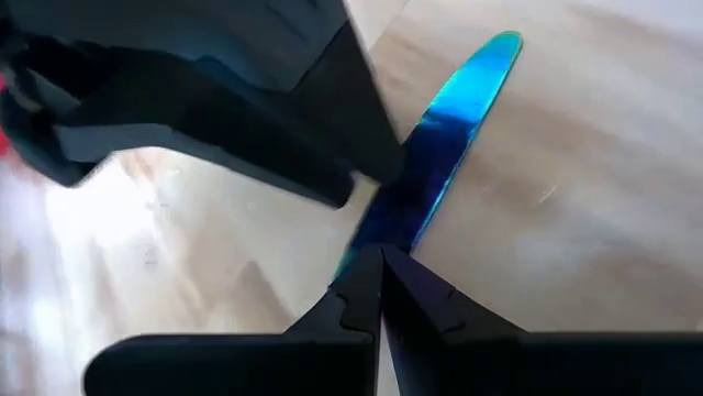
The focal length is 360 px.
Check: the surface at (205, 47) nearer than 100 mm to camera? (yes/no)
Yes.
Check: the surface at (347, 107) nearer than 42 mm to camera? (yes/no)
No.
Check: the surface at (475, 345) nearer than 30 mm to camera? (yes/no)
No.
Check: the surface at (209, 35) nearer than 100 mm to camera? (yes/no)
Yes.
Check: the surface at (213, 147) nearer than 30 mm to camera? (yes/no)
No.
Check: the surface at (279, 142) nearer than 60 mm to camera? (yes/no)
No.
